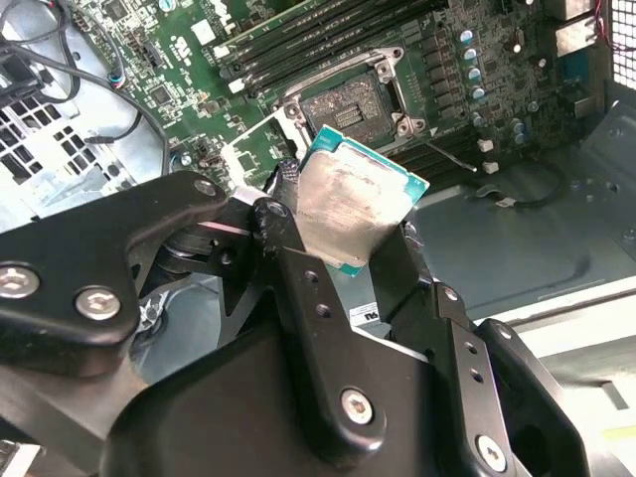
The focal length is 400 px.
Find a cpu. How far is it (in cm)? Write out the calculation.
Position in the image: (354, 214)
Opposite edges: (298, 176), (391, 230)
Apparent size = √((391 - 298)² + (230 - 176)²) = 108 px
Real size ≈ 3.9 cm
Depth = focal length · real size / apparent size = 400 · 3.9 / 108 = 14.4 cm
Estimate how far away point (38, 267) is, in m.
0.061
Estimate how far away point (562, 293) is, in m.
0.210
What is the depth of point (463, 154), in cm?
31.2
